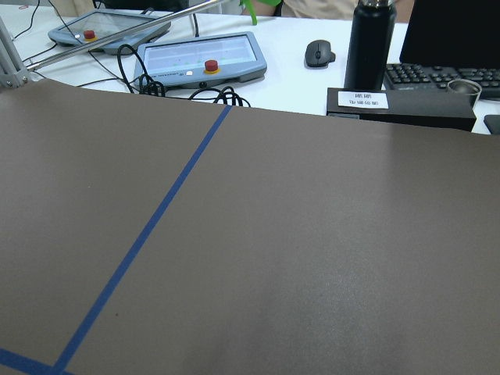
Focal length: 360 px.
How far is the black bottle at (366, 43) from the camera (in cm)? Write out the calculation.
True span: about 6.5 cm
Edge pixels: (350, 41), (388, 47)
Span in the image = sqrt((388 - 350)^2 + (47 - 41)^2) = 38 px
Depth = focal length * true span / span in the image = 360 * 6.5 / 38 = 61.6 cm
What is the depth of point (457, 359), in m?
0.27
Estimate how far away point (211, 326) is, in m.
0.30
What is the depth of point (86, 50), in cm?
90.3
